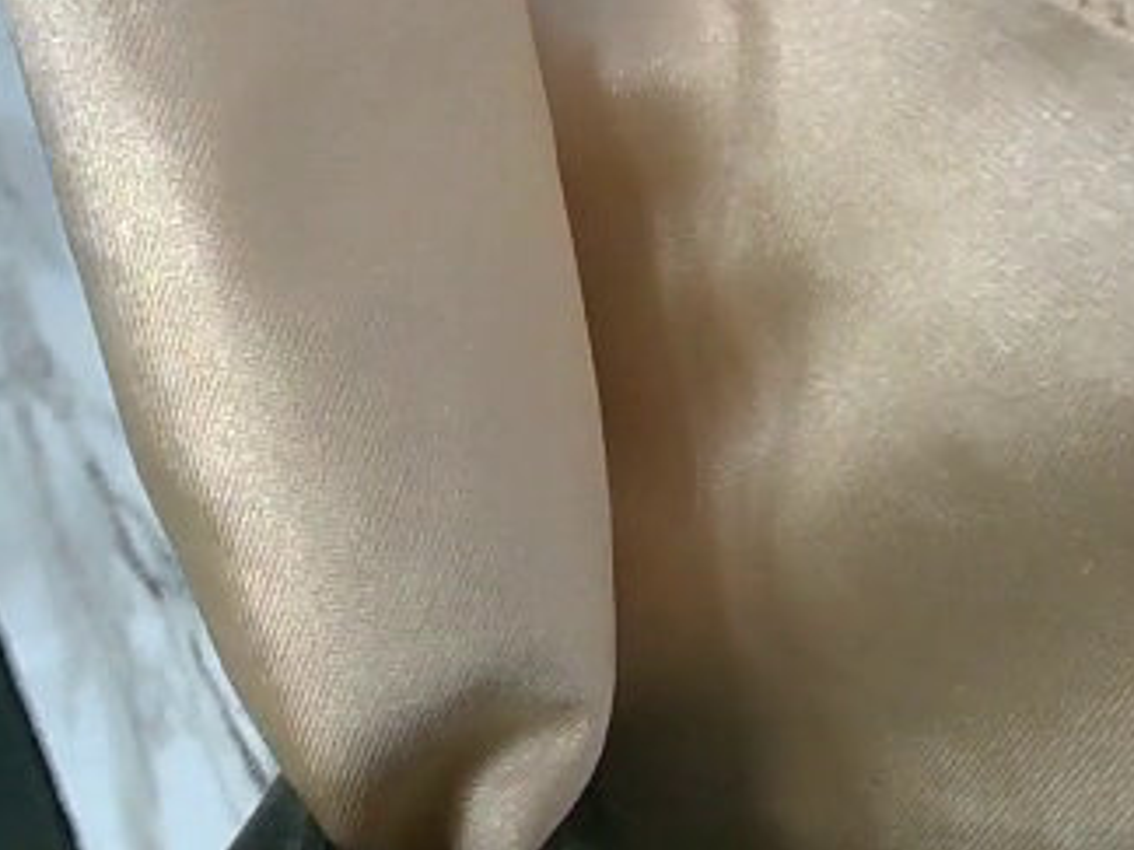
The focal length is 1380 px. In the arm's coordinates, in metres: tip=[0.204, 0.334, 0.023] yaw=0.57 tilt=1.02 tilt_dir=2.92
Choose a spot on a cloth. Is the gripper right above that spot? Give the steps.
Cloth: at (799, 323)
Going straight down, the gripper lands at: (536, 765)
Error right in the image ≈ 0.036 m
Error up in the image ≈ 0.049 m
Image right, in the arm's axes = (cos(yaw), sin(yaw)) = (cos(0.57), sin(0.57)) = (0.842, 0.540)
Image up, in the arm's axes = (-sin(yaw), cos(yaw)) = (-0.540, 0.842)
Move = error right * image right + error up * image up = 0.036 * (0.842, 0.540) + 0.049 * (-0.540, 0.842) = (0.004, 0.061) m
Target = tip + move = (0.204, 0.334) + (0.004, 0.061) = (0.208, 0.395) m
Distance to move = sqrt(0.004^2 + 0.061^2) = 0.061 m
Lined up (within 0.02 m)? 0.061 >= 0.02, so no
